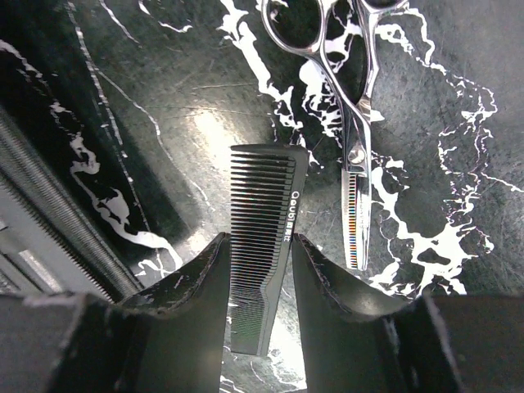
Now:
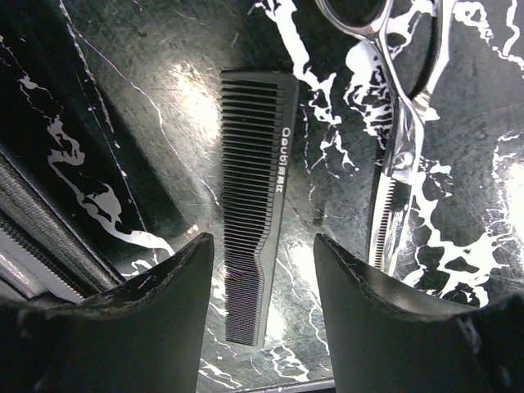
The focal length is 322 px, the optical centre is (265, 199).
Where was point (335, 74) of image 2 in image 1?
[292, 86]
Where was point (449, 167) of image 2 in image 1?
[401, 162]
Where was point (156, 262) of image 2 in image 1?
[160, 261]
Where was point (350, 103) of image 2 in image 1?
[308, 110]
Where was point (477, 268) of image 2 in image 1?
[449, 260]
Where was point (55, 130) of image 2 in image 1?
[76, 145]
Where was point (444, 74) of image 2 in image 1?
[380, 82]
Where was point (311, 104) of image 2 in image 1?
[276, 112]
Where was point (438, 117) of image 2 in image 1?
[383, 118]
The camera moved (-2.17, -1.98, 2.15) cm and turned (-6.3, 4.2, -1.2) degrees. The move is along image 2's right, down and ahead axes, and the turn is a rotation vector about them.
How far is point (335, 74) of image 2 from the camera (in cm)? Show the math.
Match in image 1: (292, 86)
Lens distortion: small
With the camera's turn undone = (292, 86) rotated by (6.3, -4.2, 1.2) degrees = (272, 45)
Disparity in x = 272 − 335 = -63 px
Pixels from centre = 272 − 265 = 7 px
Depth = (focal length × move right − pixels from centre × move ahead) / disparity = (322 × (-2.17) − 7 × 2.15) / (-63) = (-698.74 − 15.05) / (-63) = -713.79 / (-63) = 11.3 cm
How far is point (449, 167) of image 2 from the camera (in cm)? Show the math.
Match in image 1: (401, 162)
Lens distortion: small
With the camera's turn undone = (401, 162) rotated by (6.3, -4.2, 1.2) degrees = (377, 130)
Disparity in x = 377 − 449 = -72 px
Pixels from centre = 377 − 265 = 112 px
Depth = (focal length × move right − pixels from centre × move ahead) / disparity = (322 × (-2.17) − 112 × 2.15) / (-72) = (-698.74 − 240.8) / (-72) = -939.54 / (-72) = 13.0 cm
